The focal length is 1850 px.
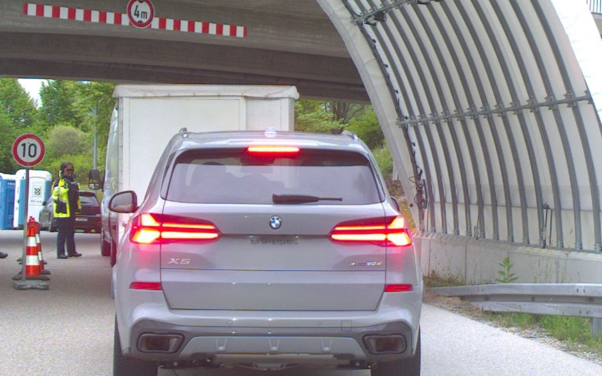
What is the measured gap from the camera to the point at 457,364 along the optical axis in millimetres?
14504

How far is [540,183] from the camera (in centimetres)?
2400

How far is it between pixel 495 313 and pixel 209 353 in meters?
9.76

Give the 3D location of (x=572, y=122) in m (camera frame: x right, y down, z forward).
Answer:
(3.24, -0.79, 21.97)

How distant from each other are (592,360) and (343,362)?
13.9 ft

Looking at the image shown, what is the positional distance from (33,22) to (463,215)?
1505 centimetres

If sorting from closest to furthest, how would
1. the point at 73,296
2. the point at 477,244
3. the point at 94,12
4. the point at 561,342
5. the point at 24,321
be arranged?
the point at 561,342 < the point at 24,321 < the point at 73,296 < the point at 477,244 < the point at 94,12

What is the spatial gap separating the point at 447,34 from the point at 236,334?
50.9ft

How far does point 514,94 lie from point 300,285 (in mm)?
13319

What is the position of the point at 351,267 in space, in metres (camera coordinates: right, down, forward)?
(0.30, 0.47, 11.12)

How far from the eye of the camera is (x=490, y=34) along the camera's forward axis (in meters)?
23.9

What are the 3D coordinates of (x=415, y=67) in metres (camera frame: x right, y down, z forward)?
(1.79, -1.86, 28.72)

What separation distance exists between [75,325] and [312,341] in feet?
22.8

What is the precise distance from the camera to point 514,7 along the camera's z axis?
22480 millimetres

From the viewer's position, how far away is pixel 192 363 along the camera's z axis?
11.7 meters

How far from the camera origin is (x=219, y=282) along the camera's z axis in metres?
11.1

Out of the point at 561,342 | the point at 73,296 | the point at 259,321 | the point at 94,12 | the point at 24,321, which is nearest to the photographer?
the point at 259,321

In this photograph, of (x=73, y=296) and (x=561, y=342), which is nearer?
(x=561, y=342)

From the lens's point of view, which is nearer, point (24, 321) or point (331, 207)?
point (331, 207)

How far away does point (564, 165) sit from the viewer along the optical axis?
22941 mm

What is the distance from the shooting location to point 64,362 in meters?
14.2

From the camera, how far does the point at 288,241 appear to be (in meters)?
11.1
